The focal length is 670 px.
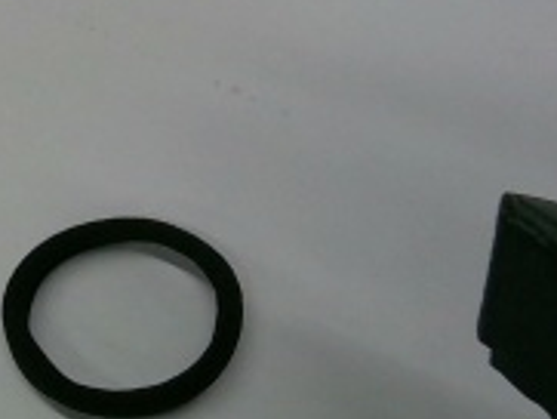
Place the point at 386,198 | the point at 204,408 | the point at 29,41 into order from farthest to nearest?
1. the point at 29,41
2. the point at 386,198
3. the point at 204,408

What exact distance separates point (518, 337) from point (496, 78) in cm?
10.3

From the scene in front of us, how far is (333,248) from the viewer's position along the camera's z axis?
0.15 meters

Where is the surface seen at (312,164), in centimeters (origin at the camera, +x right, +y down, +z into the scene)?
(0.7, -1.1, 16.4)

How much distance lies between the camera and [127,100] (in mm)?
172

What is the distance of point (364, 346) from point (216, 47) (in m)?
0.09

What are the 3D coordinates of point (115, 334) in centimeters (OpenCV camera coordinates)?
(-3.4, 2.6, 13.9)

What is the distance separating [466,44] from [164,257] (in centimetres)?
9.9

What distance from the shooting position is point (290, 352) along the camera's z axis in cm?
14.0

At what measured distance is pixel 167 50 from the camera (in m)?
0.18

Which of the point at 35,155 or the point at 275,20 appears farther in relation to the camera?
the point at 275,20

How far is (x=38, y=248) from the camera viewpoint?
14.4 cm

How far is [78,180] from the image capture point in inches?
6.23

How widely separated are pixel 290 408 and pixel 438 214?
5.6 cm

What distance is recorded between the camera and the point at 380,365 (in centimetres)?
14.0

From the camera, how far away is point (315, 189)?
0.528 ft

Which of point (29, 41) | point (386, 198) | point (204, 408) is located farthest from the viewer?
point (29, 41)

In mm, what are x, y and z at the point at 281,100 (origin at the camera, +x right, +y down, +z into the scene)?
(0, -28, 174)

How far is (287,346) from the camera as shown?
0.14 metres

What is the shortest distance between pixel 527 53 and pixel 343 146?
0.06 metres

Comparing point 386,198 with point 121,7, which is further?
point 121,7

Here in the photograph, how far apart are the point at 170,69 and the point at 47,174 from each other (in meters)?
0.04
